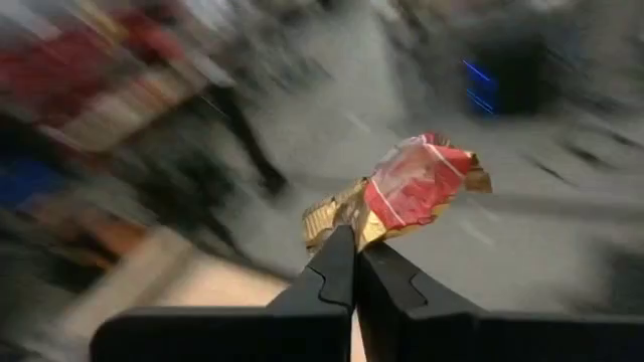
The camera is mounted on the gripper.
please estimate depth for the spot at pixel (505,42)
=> 6.7 feet
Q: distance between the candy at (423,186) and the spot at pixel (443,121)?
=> 8.9 feet
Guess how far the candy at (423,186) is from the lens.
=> 0.3 feet
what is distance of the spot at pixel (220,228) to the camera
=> 8.1 feet
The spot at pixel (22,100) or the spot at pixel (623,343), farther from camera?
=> the spot at pixel (22,100)
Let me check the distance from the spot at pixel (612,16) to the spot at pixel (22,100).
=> 14.5 feet
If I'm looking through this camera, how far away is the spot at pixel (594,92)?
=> 7.2 feet
